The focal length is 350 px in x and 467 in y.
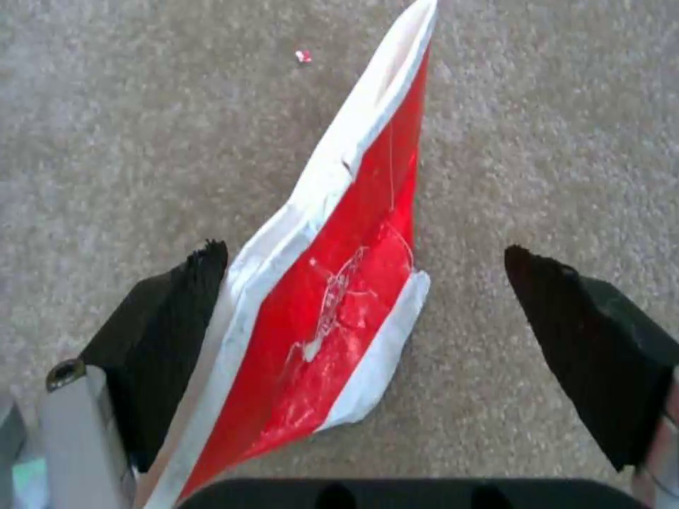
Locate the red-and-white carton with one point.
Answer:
(339, 297)

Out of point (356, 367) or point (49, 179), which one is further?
point (49, 179)

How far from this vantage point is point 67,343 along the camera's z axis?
0.200 meters

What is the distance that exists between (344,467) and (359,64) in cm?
18.7

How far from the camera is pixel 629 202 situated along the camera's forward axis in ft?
0.652

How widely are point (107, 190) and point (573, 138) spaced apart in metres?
0.296

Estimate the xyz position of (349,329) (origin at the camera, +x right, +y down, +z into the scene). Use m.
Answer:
(0.004, 0.028, 0.173)

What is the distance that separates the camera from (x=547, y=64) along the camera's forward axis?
22.3 cm

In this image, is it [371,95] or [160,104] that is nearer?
[371,95]

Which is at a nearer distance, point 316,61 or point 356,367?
point 356,367

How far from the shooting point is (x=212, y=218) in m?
0.212

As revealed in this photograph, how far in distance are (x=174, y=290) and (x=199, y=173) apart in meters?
0.145

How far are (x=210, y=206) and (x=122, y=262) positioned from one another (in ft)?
0.194

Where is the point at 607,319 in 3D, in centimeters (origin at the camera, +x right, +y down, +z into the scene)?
(6.4, 1.1, 8.1)

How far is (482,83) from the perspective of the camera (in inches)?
8.75

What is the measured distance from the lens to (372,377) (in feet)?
0.572

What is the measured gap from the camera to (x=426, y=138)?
215 mm

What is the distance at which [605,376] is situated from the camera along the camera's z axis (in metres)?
0.083
